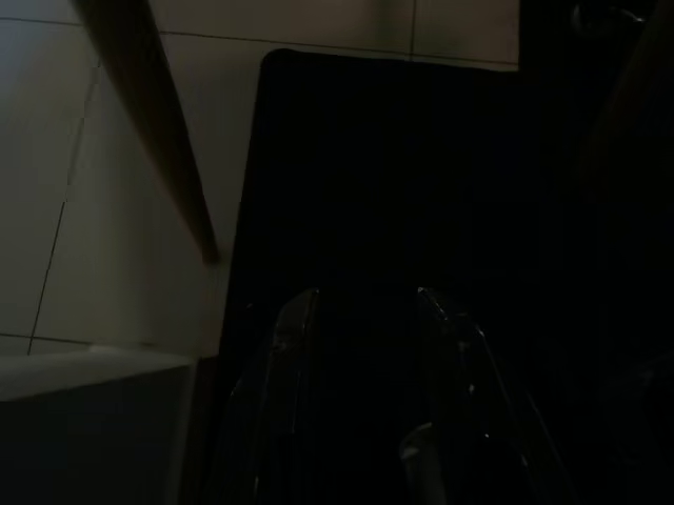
Question: camera to the point at (162, 319) distance pls
[A] 27.4 in [B] 43.1 in [C] 17.4 in
Answer: A

Question: Could you estimate how much farther the point at (90, 71) is from the camera than the point at (108, 37)?
[A] 19.5 in [B] 12.7 in
Answer: A

Question: the depth at the point at (106, 125)?
[A] 30.1 in [B] 16.9 in
Answer: A

Question: How far does the camera sit from the point at (90, 190)?
[A] 17.8 in [B] 10.8 in [C] 29.2 in [D] 48.0 in
Answer: C

